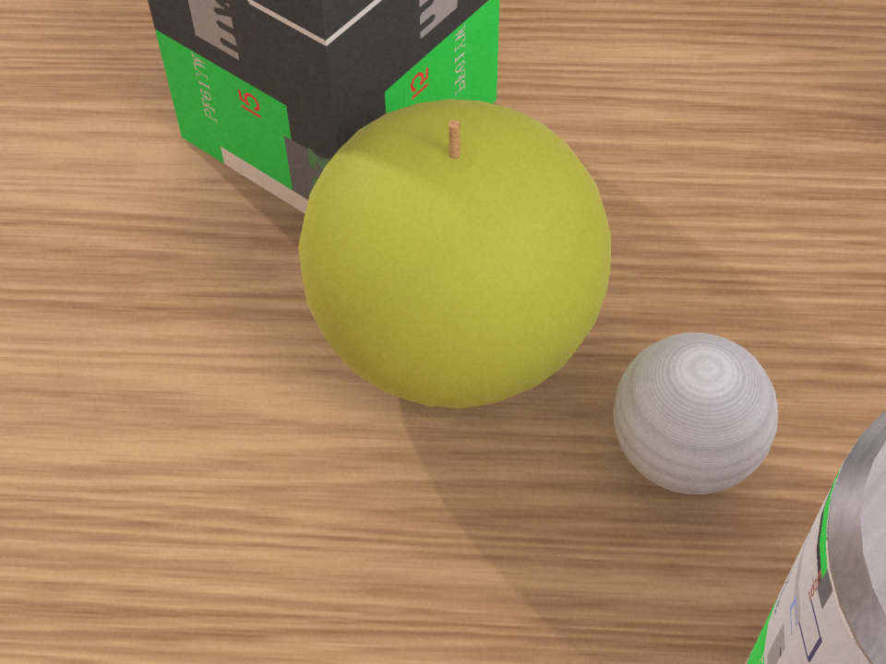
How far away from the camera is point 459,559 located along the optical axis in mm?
319

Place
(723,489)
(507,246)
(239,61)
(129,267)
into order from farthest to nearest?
1. (129,267)
2. (239,61)
3. (723,489)
4. (507,246)

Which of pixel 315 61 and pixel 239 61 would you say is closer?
pixel 315 61

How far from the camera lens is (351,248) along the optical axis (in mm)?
298

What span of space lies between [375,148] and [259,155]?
8.1 cm

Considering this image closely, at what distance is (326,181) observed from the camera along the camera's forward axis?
312 millimetres

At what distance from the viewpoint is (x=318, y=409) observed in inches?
13.57

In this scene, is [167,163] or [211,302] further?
[167,163]

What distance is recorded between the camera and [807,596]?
0.22 m

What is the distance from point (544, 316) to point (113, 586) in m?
0.12

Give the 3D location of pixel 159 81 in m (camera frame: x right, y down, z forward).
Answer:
(-0.092, -0.081, 0.418)

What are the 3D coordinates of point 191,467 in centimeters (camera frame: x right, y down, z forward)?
(-6.5, 3.5, 33.5)

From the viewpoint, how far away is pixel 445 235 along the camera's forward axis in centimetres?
29.1

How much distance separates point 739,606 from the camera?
0.31m

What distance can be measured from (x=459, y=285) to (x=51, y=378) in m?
0.13

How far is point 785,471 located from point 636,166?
11.0cm

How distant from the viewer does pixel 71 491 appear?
0.33 metres
